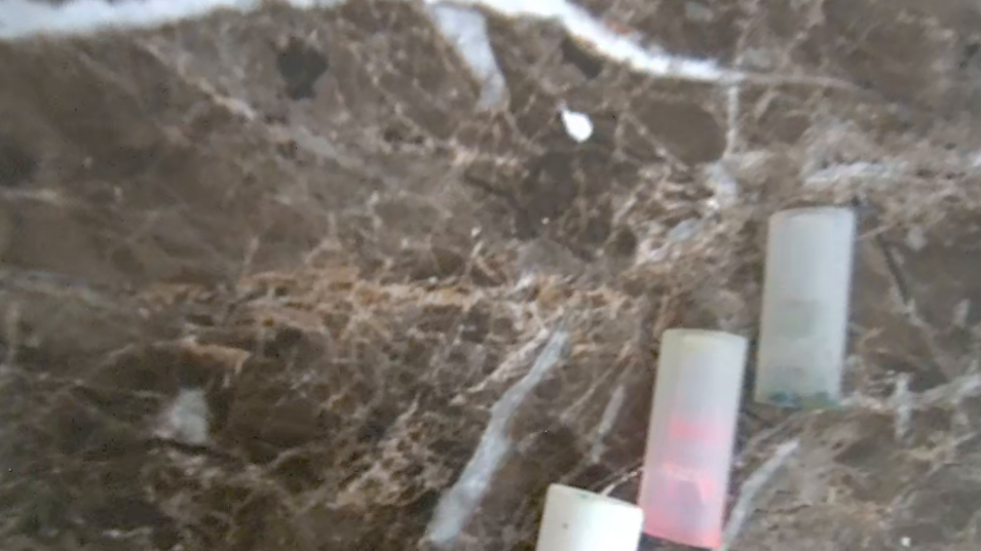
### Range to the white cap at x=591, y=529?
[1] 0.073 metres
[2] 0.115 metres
[2]

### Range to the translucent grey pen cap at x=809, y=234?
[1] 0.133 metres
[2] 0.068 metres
[1]

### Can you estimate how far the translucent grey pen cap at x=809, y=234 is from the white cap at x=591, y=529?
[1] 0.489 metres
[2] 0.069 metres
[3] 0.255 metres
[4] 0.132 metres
[2]

